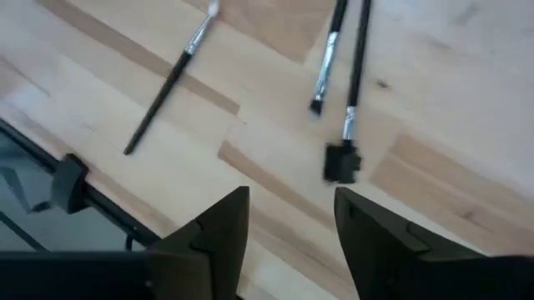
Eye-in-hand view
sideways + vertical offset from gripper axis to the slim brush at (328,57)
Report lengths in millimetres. 27 to the right and 51 up
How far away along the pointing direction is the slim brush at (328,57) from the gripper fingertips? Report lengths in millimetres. 82
